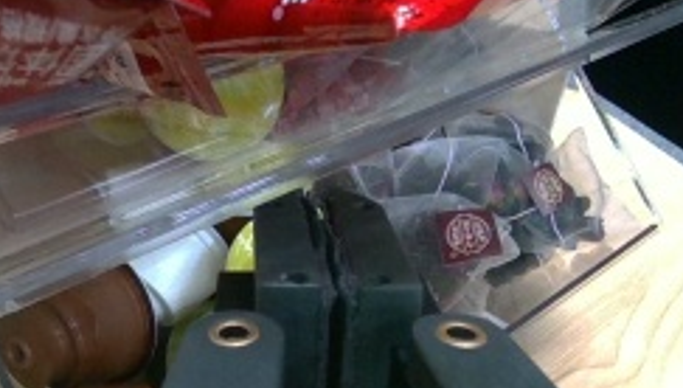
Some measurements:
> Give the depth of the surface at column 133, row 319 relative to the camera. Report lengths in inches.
Approx. 7.2 in.
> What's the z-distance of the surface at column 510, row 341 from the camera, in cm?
Approx. 7.9 cm.
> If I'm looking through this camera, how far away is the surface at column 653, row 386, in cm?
Approx. 31.5 cm.
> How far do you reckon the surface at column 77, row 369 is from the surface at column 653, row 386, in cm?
Approx. 27.8 cm.
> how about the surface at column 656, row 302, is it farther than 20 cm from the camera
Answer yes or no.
Yes.
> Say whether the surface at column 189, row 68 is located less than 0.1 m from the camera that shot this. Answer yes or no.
Yes.
